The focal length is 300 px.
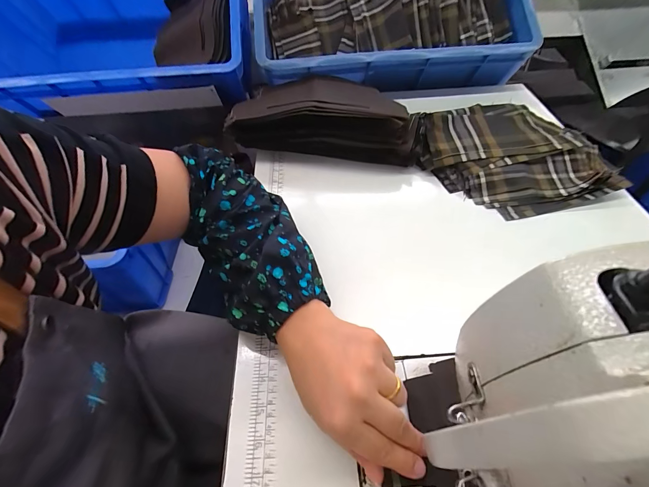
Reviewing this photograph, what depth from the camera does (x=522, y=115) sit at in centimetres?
48.8

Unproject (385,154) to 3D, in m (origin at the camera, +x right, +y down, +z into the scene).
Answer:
(0.092, -0.133, 0.444)

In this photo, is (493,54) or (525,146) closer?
(525,146)

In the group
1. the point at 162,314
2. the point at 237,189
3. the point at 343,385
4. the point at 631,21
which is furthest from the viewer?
the point at 631,21

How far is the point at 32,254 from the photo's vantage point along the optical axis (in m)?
0.20

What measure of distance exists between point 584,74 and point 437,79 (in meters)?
0.56

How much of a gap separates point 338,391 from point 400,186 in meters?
0.32

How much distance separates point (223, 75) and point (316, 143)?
0.24 m

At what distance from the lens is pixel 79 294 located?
0.24 m

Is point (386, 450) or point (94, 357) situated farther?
point (94, 357)

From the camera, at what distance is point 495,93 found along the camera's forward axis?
1.930 feet

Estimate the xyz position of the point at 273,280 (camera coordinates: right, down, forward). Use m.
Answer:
(-0.045, 0.033, 0.265)

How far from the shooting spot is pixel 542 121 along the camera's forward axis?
489mm

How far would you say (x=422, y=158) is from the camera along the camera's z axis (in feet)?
1.48

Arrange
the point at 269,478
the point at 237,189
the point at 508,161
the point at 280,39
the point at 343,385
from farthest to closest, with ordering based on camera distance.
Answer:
the point at 280,39
the point at 508,161
the point at 237,189
the point at 269,478
the point at 343,385

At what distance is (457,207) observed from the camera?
421 millimetres

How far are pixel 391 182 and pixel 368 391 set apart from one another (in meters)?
0.32

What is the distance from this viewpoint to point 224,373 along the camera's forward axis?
13.50 inches

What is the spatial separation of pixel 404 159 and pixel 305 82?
246 mm

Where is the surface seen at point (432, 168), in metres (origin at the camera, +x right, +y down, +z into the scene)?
(0.164, -0.113, 0.447)

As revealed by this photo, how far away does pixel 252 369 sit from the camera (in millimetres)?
291

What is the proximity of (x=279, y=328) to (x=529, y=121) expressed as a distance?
1.686 ft

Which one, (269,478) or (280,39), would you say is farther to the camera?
(280,39)
